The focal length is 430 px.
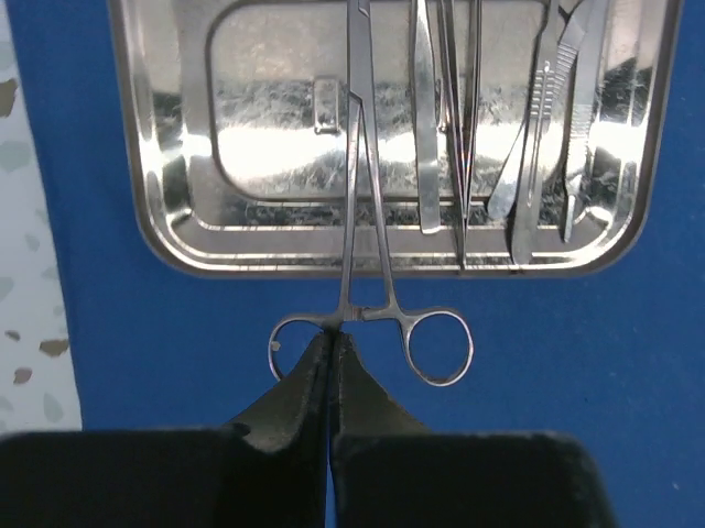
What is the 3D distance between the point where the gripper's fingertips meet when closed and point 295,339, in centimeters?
9.1

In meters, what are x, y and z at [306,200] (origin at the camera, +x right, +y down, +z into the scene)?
(-0.026, -0.033, 0.215)

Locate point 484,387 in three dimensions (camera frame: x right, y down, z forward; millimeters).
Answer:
(69, 67, 237)

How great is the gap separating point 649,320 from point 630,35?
14.1 centimetres

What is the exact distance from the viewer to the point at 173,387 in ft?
0.797

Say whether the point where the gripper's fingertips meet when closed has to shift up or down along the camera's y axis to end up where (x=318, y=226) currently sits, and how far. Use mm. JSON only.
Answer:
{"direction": "up", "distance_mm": 45}

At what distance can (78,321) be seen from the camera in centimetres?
23.6

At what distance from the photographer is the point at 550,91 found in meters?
0.198

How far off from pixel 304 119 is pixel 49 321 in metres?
0.183

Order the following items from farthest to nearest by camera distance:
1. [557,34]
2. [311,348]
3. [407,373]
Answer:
[407,373]
[557,34]
[311,348]

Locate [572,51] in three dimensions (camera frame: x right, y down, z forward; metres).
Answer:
(0.097, -0.099, 0.194)

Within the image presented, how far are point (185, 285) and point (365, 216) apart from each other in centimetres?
10.2

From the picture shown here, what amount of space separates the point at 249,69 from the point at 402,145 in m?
0.080

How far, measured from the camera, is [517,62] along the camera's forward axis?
196 mm

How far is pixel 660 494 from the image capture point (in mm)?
249

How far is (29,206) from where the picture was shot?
0.729 feet

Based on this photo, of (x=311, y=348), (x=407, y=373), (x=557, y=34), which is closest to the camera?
(x=311, y=348)

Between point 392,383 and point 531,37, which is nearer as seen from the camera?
point 531,37

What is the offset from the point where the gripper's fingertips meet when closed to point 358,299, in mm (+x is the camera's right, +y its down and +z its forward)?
(8, -8, 77)

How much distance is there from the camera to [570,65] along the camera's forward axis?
0.195m

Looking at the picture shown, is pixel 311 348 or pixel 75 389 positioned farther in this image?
pixel 75 389

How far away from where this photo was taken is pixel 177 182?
21.4 centimetres

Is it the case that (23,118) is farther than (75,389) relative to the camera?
No

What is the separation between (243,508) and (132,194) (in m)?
0.208

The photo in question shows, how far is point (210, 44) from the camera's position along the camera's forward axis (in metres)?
0.198

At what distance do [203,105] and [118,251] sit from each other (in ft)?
0.288

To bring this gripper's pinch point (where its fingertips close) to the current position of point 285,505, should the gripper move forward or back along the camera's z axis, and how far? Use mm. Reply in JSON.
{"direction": "back", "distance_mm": 94}
